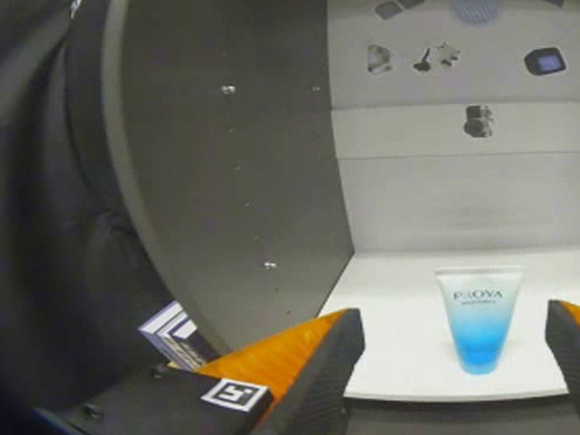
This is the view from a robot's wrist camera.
estimated depth of the white-to-blue tube near column 480, row 319	240 mm
camera range gap pixel column 549, row 126 over the cabinet near column 243, row 99	80 mm
pixel column 391, row 270 camera depth	499 mm
range pixel column 241, row 53 to the white-to-blue tube near column 480, row 319	298 mm
est. distance the small printed box near column 173, row 333 to the cabinet near column 243, row 99	412 mm
depth at the small printed box near column 173, row 333	540 mm
